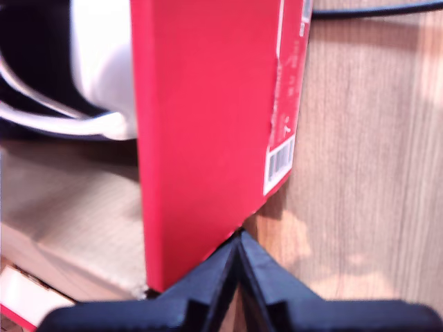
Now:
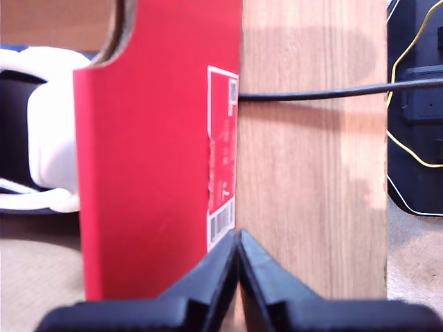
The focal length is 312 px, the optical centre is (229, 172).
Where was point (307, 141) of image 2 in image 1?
[395, 58]
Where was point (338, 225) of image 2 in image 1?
[421, 161]
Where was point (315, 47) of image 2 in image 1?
out of view
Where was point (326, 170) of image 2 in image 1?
[415, 95]
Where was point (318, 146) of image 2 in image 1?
[409, 64]
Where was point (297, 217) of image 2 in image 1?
[371, 151]
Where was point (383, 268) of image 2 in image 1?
out of view
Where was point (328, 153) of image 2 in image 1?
[421, 73]
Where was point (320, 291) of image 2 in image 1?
[388, 233]
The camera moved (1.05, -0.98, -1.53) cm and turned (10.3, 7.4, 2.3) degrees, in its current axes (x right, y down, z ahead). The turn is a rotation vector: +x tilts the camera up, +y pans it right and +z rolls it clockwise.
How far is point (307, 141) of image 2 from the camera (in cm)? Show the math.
In image 1: (395, 58)
Lens distortion: small
Without the rotation = (395, 58) rotated by (-10.3, -7.4, -2.3) degrees = (337, 118)
Shift in x = 337 - 307 = 30 px
Pixels from centre = 337 - 229 = 108 px
Depth = (focal length × move right - pixels from centre × move ahead) / shift = (312 × 1.05 - 108 × (-1.53)) / 30 = (327.6 - (-165.24)) / 30 = 492.84 / 30 = 16.4 cm
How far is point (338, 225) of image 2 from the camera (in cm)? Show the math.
In image 1: (421, 161)
Lens distortion: small
Without the rotation = (421, 161) rotated by (-10.3, -7.4, -2.3) degrees = (371, 210)
Shift in x = 371 - 338 = 33 px
Pixels from centre = 371 - 229 = 142 px
Depth = (focal length × move right - pixels from centre × move ahead) / shift = (312 × 1.05 - 142 × (-1.53)) / 33 = (327.6 - (-217.26)) / 33 = 544.86 / 33 = 16.5 cm
